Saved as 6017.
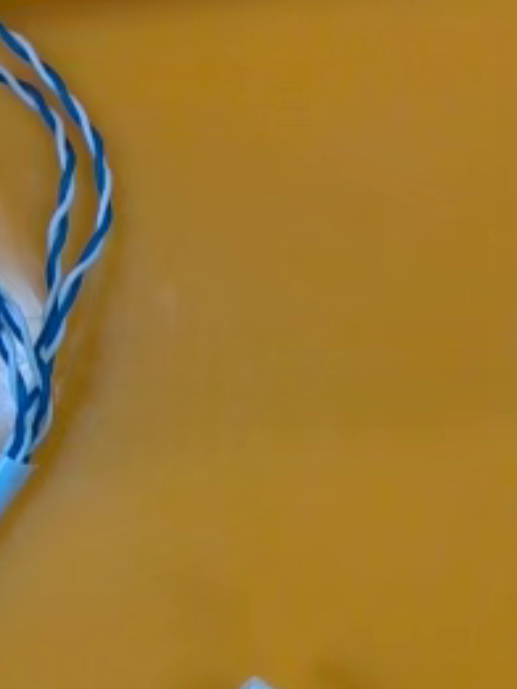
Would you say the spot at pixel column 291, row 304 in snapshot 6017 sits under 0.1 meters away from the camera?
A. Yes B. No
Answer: B. No
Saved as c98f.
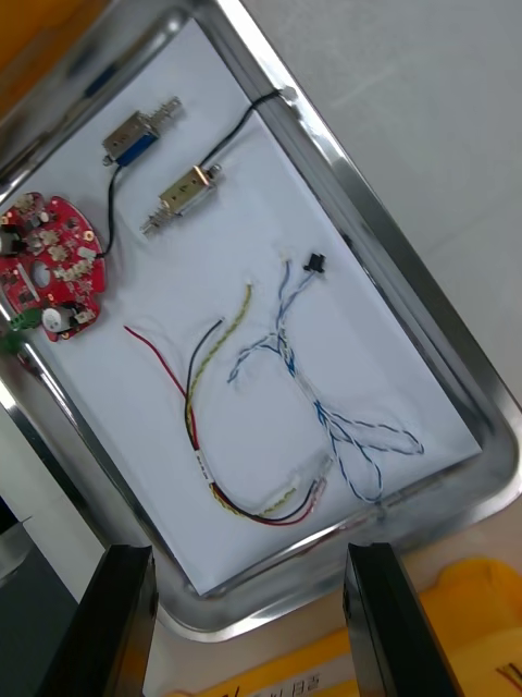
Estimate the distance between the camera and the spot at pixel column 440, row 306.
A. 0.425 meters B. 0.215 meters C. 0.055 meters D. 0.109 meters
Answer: B. 0.215 meters
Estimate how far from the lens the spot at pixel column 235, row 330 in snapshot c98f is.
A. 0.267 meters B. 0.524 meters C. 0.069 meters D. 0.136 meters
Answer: A. 0.267 meters
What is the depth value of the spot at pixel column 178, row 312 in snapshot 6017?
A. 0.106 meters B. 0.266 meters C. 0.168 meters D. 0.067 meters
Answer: C. 0.168 meters
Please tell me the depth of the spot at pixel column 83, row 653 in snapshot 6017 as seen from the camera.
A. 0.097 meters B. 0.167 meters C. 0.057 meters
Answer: B. 0.167 meters
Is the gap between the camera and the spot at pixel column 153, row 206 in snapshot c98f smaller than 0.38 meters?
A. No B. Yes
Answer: B. Yes
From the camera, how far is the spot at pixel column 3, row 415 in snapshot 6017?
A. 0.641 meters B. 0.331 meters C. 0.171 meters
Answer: C. 0.171 meters
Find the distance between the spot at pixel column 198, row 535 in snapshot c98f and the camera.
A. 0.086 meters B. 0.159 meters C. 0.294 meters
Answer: C. 0.294 meters
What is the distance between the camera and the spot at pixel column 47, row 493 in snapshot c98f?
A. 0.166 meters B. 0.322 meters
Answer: B. 0.322 meters
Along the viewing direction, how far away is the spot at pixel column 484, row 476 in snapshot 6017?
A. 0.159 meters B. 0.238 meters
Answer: A. 0.159 meters
